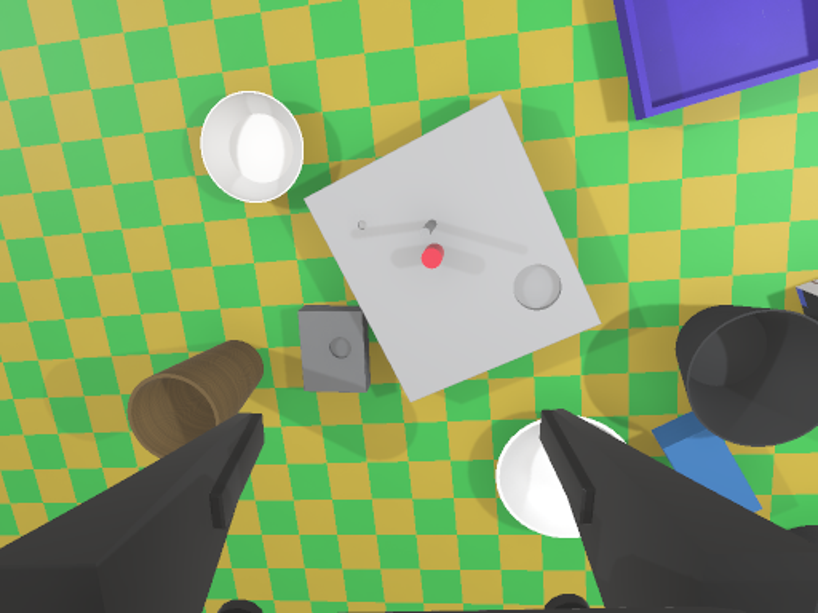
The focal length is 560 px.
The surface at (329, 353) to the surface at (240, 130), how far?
Approximately 19.4 centimetres.

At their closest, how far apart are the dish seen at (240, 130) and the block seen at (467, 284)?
Approximately 1.6 centimetres.

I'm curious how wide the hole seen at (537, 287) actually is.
Approximately 3.5 centimetres.

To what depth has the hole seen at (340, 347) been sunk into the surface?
Approximately 0.4 centimetres.

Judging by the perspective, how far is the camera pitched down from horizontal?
Approximately 74 deg.

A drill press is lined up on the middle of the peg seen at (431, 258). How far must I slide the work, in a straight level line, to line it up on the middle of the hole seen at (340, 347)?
Approximately 11.5 centimetres.

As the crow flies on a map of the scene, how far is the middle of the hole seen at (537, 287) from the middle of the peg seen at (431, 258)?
Approximately 8.1 centimetres.

